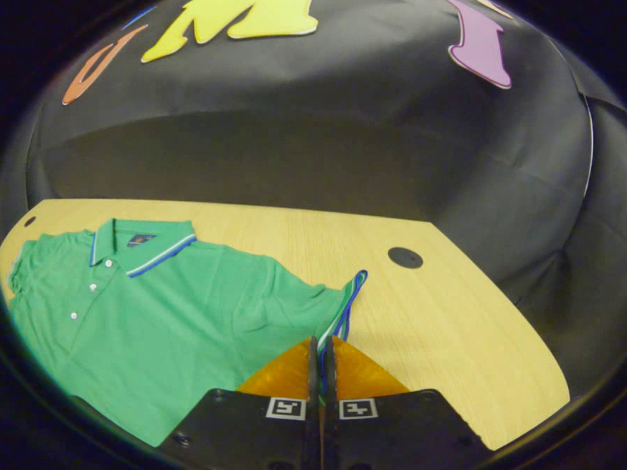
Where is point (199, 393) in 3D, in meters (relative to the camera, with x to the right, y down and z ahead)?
(-0.081, 0.123, 0.102)

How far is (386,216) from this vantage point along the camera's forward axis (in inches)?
16.74

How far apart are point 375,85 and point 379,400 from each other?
379mm

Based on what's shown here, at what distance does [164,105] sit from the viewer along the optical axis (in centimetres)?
25.0

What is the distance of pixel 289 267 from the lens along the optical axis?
0.843 feet

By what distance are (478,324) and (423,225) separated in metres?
0.28

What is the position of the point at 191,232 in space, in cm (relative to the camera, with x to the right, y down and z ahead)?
(-16.6, -0.4, 27.4)

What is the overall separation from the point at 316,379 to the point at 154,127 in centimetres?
44.1

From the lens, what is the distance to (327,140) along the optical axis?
0.32m

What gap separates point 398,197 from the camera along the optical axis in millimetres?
393

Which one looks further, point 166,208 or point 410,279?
point 166,208

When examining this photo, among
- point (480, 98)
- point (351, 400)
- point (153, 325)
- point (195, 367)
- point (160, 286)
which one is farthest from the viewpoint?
point (480, 98)

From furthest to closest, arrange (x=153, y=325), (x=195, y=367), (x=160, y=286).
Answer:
(x=160, y=286) > (x=153, y=325) > (x=195, y=367)

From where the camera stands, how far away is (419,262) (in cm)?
29.6

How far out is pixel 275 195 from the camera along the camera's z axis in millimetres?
383

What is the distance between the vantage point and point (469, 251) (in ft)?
1.37

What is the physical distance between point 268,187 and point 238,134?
0.12 meters

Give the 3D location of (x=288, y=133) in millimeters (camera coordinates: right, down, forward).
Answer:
(-39, -173, 307)

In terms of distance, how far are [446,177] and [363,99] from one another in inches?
8.80

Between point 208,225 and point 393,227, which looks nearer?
point 208,225

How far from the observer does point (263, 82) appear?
0.25 metres

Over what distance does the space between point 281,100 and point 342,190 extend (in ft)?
0.65

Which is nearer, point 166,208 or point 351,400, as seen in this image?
point 351,400
